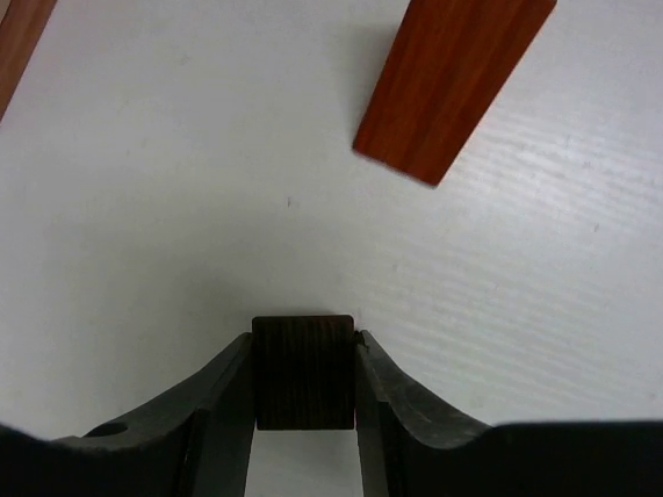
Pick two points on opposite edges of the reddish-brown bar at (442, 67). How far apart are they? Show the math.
Actual size: about 2.9 cm
Endpoints: (396, 37), (492, 100)
Size in pixels = sqrt((492 - 396)^2 + (100 - 37)^2) = 115 px
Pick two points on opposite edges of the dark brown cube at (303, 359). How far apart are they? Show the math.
Actual size: about 3.5 cm
Endpoints: (303, 316), (303, 430)
Size in pixels = 430 - 316 = 114 px
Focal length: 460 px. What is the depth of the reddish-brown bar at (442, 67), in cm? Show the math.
Distance from the camera = focal length * actual size / size in pixels = 460 * 2.9 / 115 = 11.6 cm
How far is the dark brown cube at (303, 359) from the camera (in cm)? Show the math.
Distance from the camera = focal length * actual size / size in pixels = 460 * 3.5 / 114 = 14.1 cm
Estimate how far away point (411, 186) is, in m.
0.14
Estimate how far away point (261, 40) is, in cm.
13.8
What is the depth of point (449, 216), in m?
0.14
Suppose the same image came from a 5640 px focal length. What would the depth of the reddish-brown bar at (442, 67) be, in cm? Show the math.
Distance from the camera = focal length * actual size / size in pixels = 5640 * 2.9 / 115 = 142.2 cm
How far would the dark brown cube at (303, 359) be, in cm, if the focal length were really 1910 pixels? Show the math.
Distance from the camera = focal length * actual size / size in pixels = 1910 * 3.5 / 114 = 58.6 cm
